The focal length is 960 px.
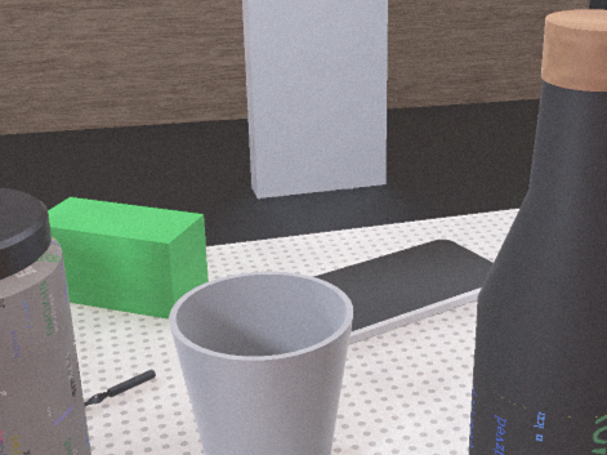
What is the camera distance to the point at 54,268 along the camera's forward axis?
1.276ft

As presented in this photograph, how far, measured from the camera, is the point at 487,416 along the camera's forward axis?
31.2cm

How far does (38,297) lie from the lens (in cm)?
37.9

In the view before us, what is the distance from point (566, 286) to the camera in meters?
0.28

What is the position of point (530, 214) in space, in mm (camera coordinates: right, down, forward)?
(70, -4, 291)

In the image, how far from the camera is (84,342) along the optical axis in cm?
57.1

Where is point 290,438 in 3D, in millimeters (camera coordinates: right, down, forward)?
(-6, 92, 413)

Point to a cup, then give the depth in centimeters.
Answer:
(264, 397), 39.8 centimeters

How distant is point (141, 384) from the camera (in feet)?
1.73

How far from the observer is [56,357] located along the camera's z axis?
0.40 m

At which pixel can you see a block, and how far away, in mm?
(129, 254), 585 mm

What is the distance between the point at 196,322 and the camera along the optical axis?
44.6cm
